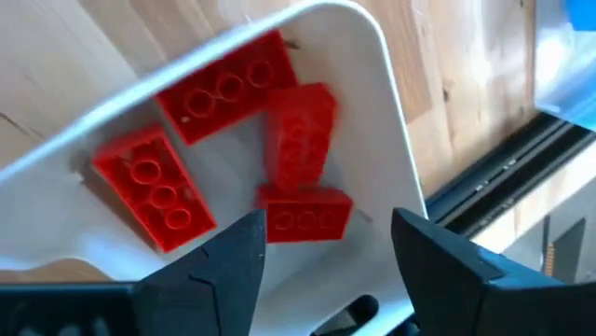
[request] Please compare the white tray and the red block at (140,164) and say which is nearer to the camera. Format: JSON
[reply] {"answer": "red block"}
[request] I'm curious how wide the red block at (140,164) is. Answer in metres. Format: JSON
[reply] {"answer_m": 0.032}
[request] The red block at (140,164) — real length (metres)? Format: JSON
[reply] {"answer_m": 0.065}
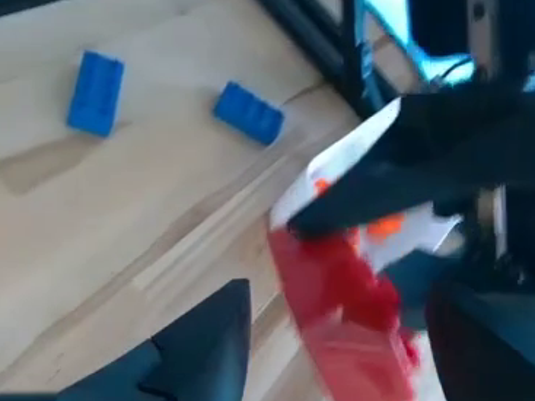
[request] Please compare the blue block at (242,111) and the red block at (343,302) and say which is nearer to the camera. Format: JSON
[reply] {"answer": "red block"}
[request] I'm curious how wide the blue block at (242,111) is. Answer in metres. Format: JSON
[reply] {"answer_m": 0.034}
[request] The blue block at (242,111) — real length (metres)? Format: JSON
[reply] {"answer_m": 0.063}
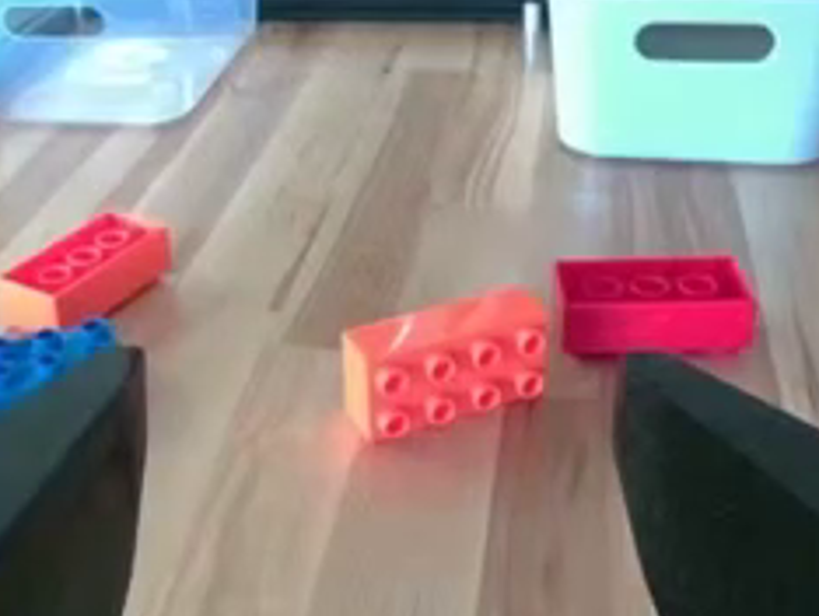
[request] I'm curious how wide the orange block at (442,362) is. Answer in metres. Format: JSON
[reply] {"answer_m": 0.036}
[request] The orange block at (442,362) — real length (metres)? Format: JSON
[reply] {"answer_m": 0.067}
